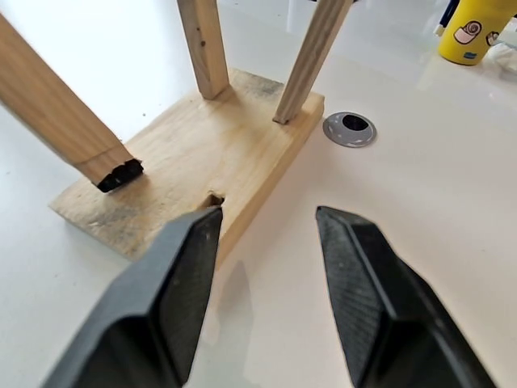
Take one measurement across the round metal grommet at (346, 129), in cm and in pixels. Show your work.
Real size: about 5.8 cm
Opposite edges: (323, 129), (376, 129)
Apparent size = 376 - 323 = 53 px
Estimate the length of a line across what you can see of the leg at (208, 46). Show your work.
Real size: about 3.0 cm
Opposite edges: (189, 50), (222, 44)
Apparent size = sqrt((222 - 189)^2 + (50 - 44)^2) = 34 px
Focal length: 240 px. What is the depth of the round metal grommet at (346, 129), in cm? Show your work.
Distance = focal length * real size / apparent size = 240 * 5.8 / 53 = 26.3 cm
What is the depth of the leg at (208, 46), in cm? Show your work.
Distance = focal length * real size / apparent size = 240 * 3.0 / 34 = 21.2 cm
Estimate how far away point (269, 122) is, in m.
0.227
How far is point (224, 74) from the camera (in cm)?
24.7
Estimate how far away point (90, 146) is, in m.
0.162
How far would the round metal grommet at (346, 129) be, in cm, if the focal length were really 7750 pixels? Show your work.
Distance = focal length * real size / apparent size = 7750 * 5.8 / 53 = 848.1 cm
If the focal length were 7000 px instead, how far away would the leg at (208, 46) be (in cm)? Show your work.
Distance = focal length * real size / apparent size = 7000 * 3.0 / 34 = 617.6 cm
